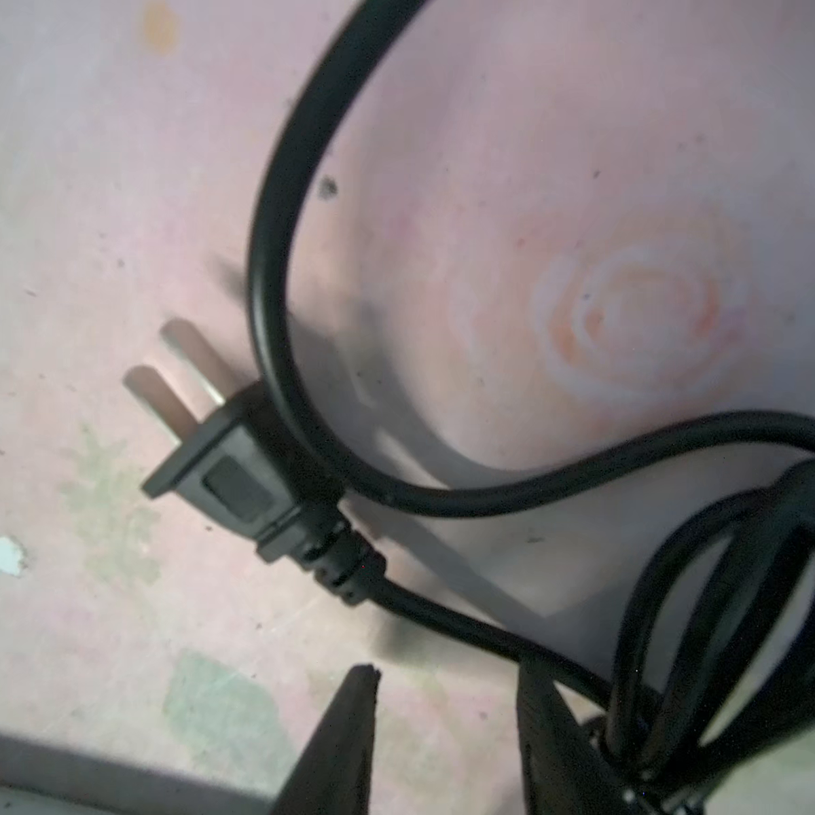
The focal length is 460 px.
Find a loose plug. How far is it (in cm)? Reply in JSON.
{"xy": [232, 480], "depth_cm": 7.3}
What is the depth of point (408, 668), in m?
0.105
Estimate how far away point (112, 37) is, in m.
0.073
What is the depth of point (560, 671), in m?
0.098
